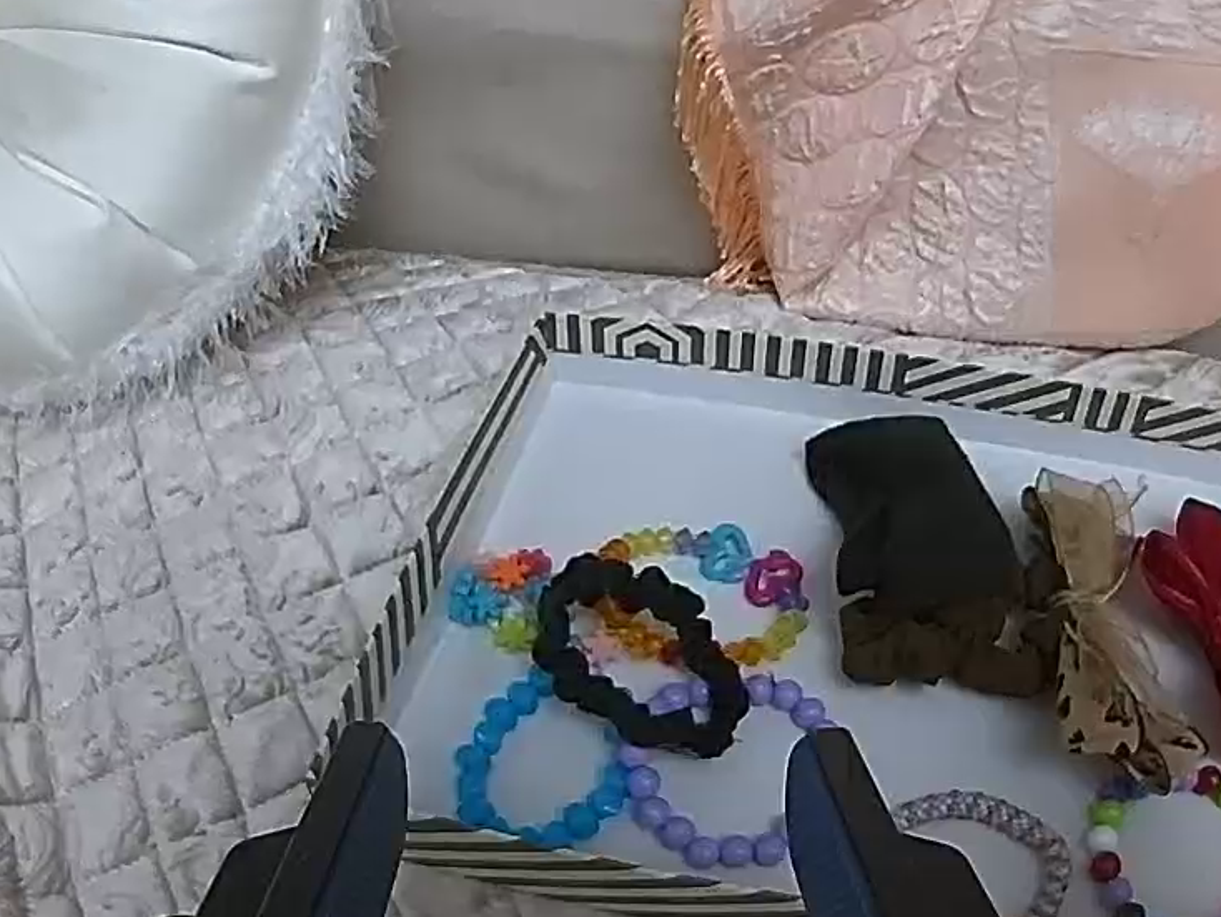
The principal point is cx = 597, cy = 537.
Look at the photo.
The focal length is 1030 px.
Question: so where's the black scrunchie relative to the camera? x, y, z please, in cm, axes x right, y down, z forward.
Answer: -0.3, 2.2, 32.0

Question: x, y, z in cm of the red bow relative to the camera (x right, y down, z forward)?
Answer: 22.5, 2.0, 31.9

